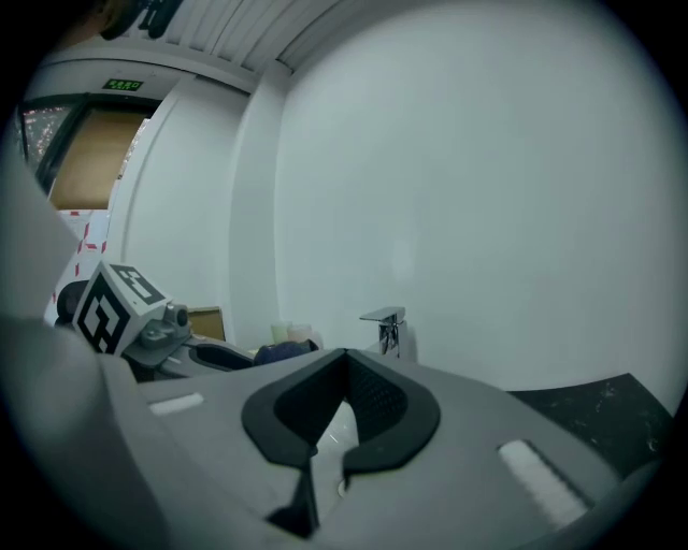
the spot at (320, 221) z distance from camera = 19.2 inches
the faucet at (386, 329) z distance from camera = 10.5 inches
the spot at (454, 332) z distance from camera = 10.2 inches
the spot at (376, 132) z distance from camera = 14.1 inches
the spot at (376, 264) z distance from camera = 14.6 inches
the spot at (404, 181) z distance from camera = 12.7 inches
